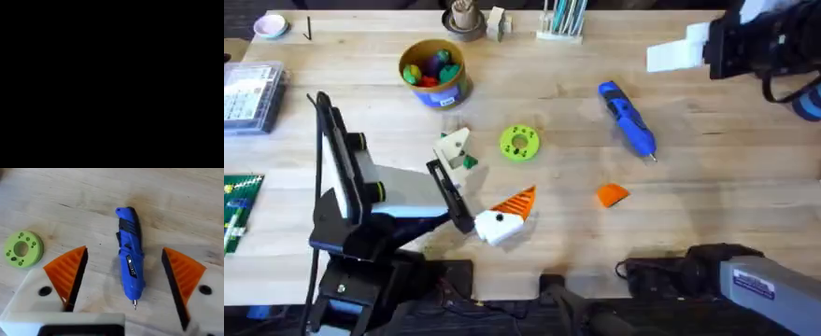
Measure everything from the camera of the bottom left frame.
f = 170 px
The screwdriver seen at (130, 250) width? Measure in millimeters. Tell me briefly. -> The screwdriver seen at (130, 250): about 51 millimetres.
Compute the depth of the screwdriver seen at (130, 250) in camera coordinates. Measure in millimeters. Answer in a sentence. -> I'd say 362 millimetres.
How long does the screwdriver seen at (130, 250) measure from end to end? Measure in millimeters. Tell me briefly. -> 201 millimetres end to end.
